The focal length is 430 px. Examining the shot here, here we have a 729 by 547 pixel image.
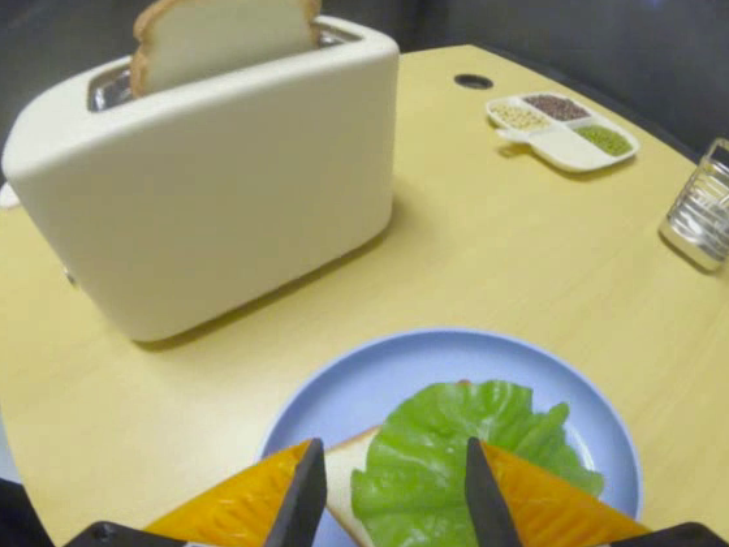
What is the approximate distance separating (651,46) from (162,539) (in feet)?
2.606

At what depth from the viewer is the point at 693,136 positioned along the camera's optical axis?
0.503 metres

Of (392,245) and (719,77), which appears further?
(719,77)

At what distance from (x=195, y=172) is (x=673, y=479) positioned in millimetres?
352

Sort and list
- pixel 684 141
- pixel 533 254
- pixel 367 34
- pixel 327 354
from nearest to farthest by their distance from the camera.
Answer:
1. pixel 367 34
2. pixel 327 354
3. pixel 533 254
4. pixel 684 141

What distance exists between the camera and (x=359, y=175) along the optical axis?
0.836ft

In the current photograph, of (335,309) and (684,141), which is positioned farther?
(684,141)

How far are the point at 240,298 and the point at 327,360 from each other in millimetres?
73

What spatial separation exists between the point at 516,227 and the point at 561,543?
1.030 ft

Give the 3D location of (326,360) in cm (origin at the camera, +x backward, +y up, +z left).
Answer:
(-26.7, -6.3, 2.5)

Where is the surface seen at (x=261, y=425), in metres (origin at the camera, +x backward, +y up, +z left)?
(-0.238, -0.103, 0.064)

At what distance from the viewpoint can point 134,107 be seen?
6.07 inches

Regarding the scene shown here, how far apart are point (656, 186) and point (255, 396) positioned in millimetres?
471

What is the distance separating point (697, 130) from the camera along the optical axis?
0.491 m

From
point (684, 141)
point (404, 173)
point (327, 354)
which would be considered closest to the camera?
point (327, 354)

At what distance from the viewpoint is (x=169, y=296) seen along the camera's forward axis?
0.772 ft

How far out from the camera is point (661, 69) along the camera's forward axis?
1.575 ft

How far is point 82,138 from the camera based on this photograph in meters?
0.142

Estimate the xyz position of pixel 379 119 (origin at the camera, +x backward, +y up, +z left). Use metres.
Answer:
(-0.228, 0.100, -0.007)

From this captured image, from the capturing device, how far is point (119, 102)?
190 millimetres

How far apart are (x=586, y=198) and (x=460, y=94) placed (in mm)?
258

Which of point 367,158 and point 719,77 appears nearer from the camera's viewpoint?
point 367,158

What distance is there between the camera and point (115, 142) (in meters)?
0.149
